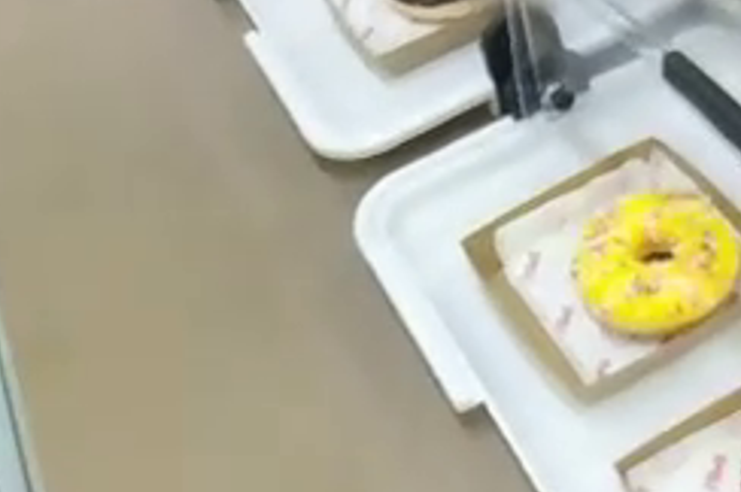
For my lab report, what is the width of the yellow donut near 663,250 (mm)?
Roughly 92 mm
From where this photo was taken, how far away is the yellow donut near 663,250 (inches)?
Roughly 24.0 in
